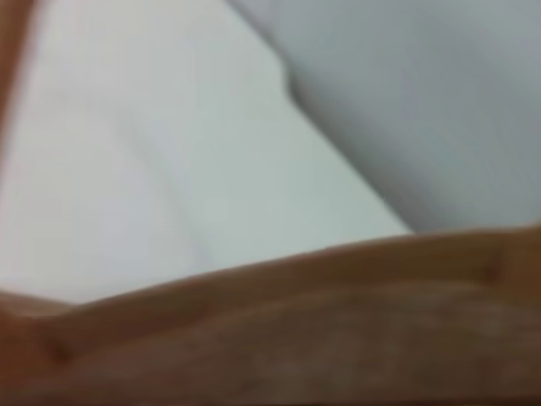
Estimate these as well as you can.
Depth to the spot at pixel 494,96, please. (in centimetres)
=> It's 42.4 centimetres away.
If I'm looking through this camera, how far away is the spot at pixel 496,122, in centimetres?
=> Its depth is about 43.1 centimetres.
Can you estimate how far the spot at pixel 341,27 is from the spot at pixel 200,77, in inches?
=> Around 4.3 inches, point to point.
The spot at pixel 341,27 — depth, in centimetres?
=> Around 49.9 centimetres.
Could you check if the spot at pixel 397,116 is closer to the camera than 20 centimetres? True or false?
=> false
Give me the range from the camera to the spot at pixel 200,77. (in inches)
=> About 20.9 inches from the camera.
